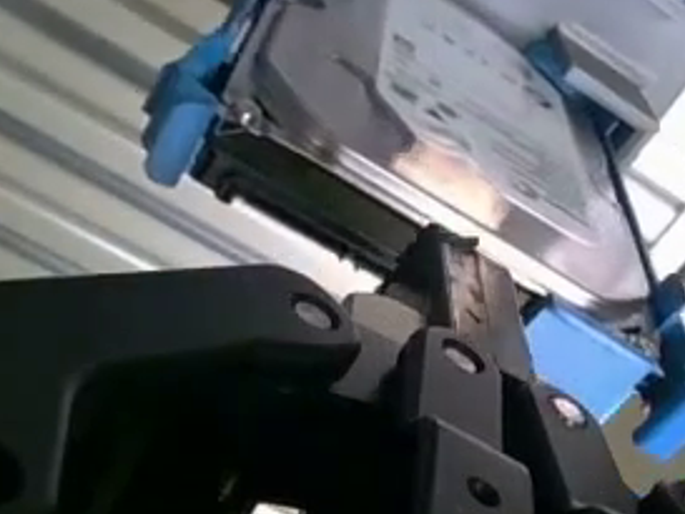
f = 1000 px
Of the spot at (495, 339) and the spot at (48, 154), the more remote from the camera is the spot at (48, 154).
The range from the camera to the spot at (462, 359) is 4.8 inches.
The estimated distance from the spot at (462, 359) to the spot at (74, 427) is 2.1 inches.
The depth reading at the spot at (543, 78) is 11.4 inches.
